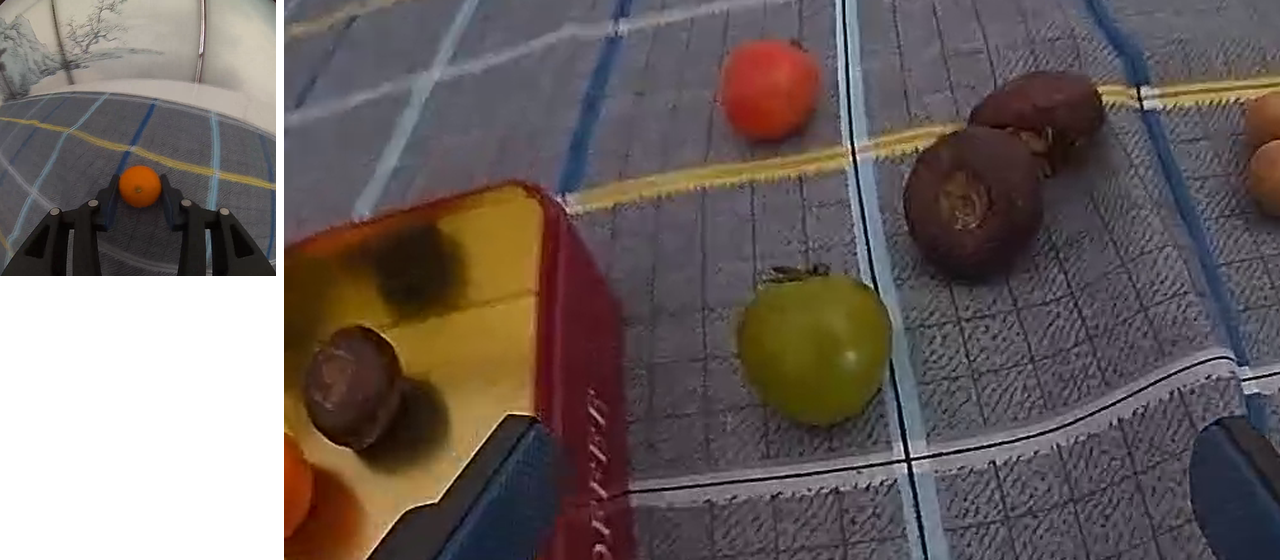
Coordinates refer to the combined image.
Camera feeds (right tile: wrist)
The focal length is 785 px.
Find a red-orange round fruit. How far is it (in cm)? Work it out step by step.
Position in the image: (769, 92)
Endpoints: (719, 92), (825, 92)
Span in pixels = 825 - 719 = 106 px
Actual span ≈ 3.6 cm
Depth = focal length × actual span / span in pixels = 785 × 3.6 / 106 = 26.7 cm
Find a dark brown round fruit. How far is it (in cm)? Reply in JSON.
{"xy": [351, 387], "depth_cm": 19.0}
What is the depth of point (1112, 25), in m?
0.291
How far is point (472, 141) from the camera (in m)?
0.295
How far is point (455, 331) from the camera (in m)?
0.228
